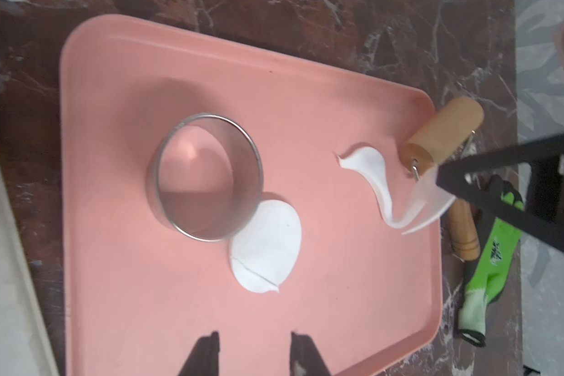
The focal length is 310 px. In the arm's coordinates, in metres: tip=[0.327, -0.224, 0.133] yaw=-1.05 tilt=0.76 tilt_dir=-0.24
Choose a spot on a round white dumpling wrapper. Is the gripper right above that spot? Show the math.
Round white dumpling wrapper: at (266, 245)
Where the gripper would land: (150, 273)
Error right in the image ≈ 0.084 m
Error up in the image ≈ 0.010 m
Image right, in the arm's axes = (cos(yaw), sin(yaw)) = (cos(-1.05), sin(-1.05)) = (0.498, -0.867)
Image up, in the arm's axes = (-sin(yaw), cos(yaw)) = (0.867, 0.498)
Move = error right × image right + error up × image up = 0.084 × (0.498, -0.867) + 0.010 × (0.867, 0.498) = (0.051, -0.068) m
Target = tip + move = (0.327, -0.224) + (0.051, -0.068) = (0.378, -0.292) m
Distance to move = √(0.051² + (-0.068)²) = 0.085 m
Lined up (within 0.02 m)? 0.085 ≥ 0.02, so no
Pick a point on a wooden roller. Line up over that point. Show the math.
Wooden roller: at (439, 137)
Where the gripper would land: (150, 273)
Error right in the image ≈ 0.277 m
Error up in the image ≈ 0.101 m
Image right, in the arm's axes = (cos(yaw), sin(yaw)) = (cos(-1.05), sin(-1.05)) = (0.498, -0.867)
Image up, in the arm's axes = (-sin(yaw), cos(yaw)) = (0.867, 0.498)
Move = error right × image right + error up × image up = 0.277 × (0.498, -0.867) + 0.101 × (0.867, 0.498) = (0.226, -0.190) m
Target = tip + move = (0.327, -0.224) + (0.226, -0.190) = (0.553, -0.414) m
Distance to move = √(0.226² + (-0.190)²) = 0.295 m
Lined up before the move (within 0.02 m)? 0.295 ≥ 0.02, so no
